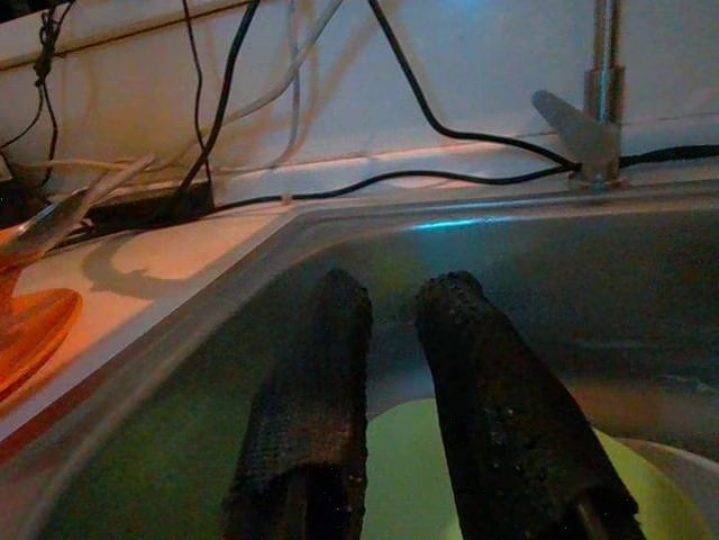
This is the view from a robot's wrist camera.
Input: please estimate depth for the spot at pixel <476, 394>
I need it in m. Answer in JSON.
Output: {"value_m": 0.066}
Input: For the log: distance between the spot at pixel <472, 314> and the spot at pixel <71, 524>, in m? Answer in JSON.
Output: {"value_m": 0.173}
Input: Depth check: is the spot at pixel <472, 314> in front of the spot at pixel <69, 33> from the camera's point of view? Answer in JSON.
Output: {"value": true}
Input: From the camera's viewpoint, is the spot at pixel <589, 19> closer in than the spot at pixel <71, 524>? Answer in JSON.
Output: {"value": false}
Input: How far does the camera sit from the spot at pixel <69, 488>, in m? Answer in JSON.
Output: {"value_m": 0.167}
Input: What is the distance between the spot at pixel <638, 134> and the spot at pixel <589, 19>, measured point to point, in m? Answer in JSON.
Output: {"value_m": 0.103}
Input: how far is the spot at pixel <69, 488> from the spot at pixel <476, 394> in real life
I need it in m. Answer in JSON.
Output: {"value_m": 0.175}
